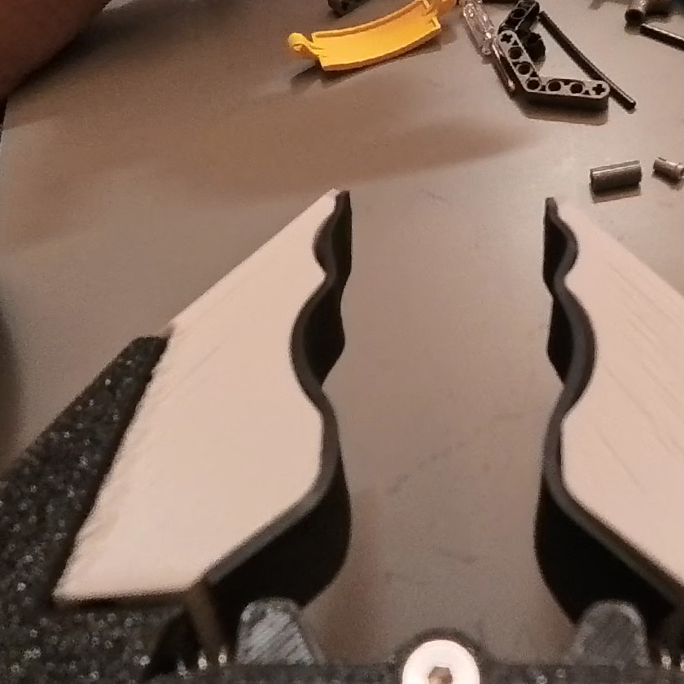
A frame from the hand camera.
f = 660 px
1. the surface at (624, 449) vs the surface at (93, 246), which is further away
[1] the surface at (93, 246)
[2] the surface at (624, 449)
1
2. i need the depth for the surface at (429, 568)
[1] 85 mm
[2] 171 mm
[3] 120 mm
2
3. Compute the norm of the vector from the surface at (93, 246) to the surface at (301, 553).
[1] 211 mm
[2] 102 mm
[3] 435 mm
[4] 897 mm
1
